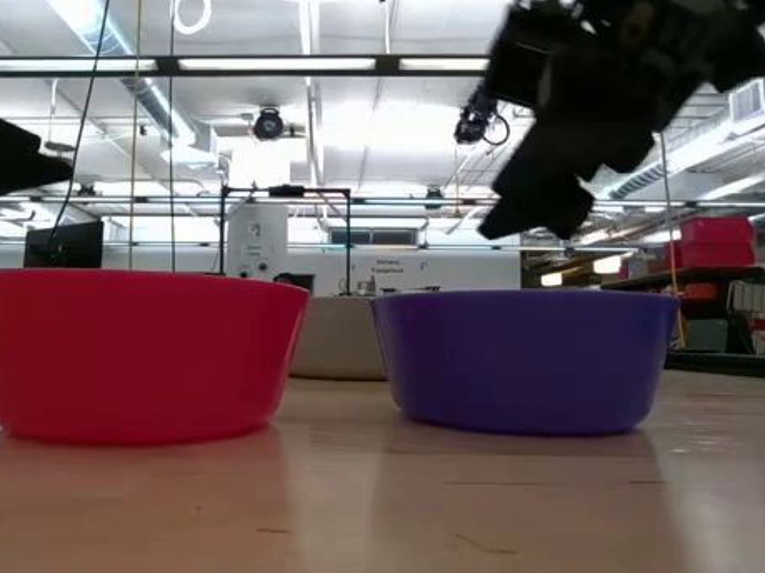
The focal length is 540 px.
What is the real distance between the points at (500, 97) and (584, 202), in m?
0.090
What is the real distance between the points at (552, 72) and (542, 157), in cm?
4.6
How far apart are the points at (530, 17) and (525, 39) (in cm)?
1.2
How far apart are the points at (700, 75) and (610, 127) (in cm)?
8.3
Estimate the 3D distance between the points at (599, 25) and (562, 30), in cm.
4.0
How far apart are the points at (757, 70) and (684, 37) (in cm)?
13.9
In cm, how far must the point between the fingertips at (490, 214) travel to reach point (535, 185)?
2.8
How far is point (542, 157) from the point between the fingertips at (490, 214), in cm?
3.9
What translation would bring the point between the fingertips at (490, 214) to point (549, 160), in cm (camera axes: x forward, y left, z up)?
-2.4, -2.1, 2.4
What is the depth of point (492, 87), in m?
0.358
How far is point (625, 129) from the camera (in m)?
0.263
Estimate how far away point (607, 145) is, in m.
0.268
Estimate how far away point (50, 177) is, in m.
0.422
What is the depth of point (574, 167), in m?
0.274
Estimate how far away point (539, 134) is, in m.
0.277
